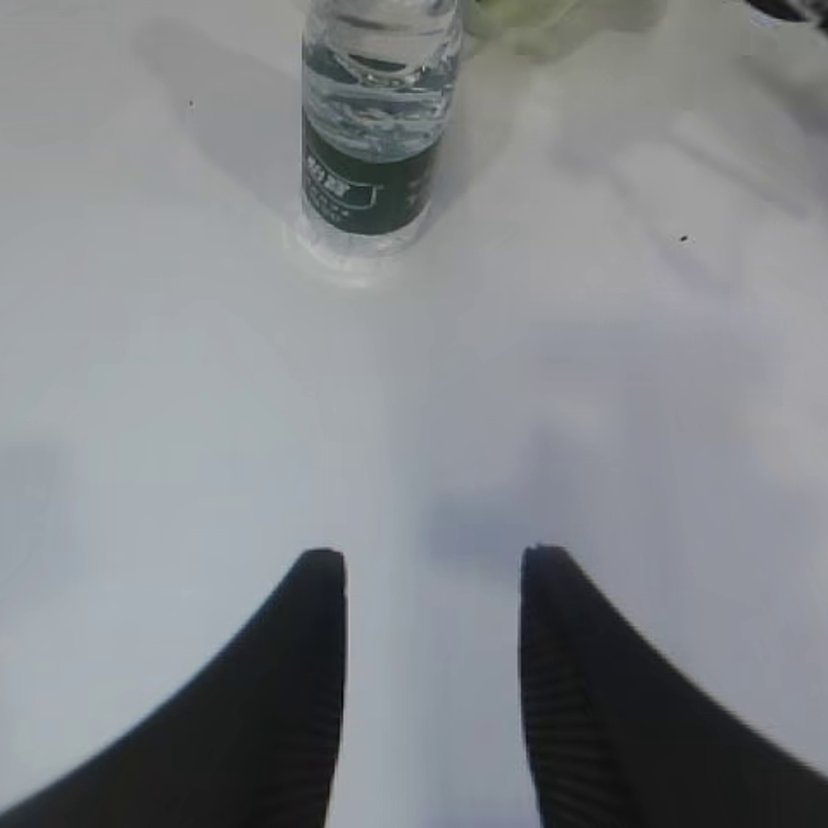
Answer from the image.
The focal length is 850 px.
Before grasping the bottle at pixel x=380, y=121, what lateral and vertical alignment move is needed?
1: 1.8 cm to the left and 5.2 cm up
2: 1.8 cm to the left and 5.2 cm down
Answer: 1
The bottle at pixel x=380, y=121: still ahead of the fingertips after they advance 50 cm in the direction they face?
1: Yes
2: No
Answer: 2
